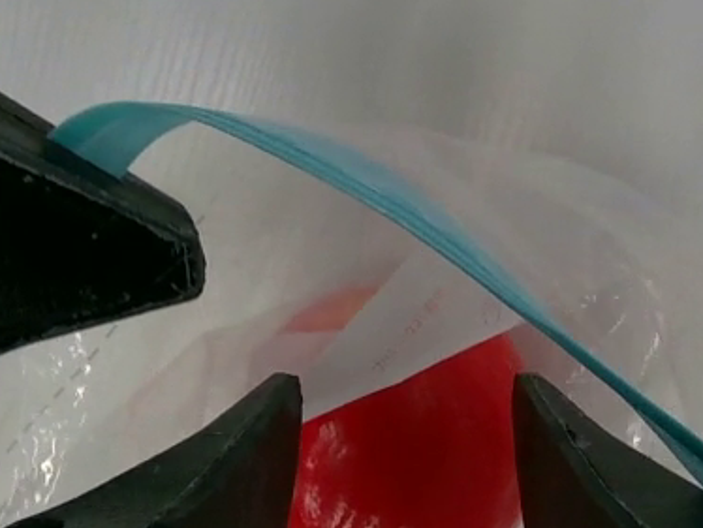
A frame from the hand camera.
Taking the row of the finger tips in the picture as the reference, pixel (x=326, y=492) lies below it.
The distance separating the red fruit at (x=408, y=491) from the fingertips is 3.7 centimeters.
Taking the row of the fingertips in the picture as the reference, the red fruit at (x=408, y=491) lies below it.
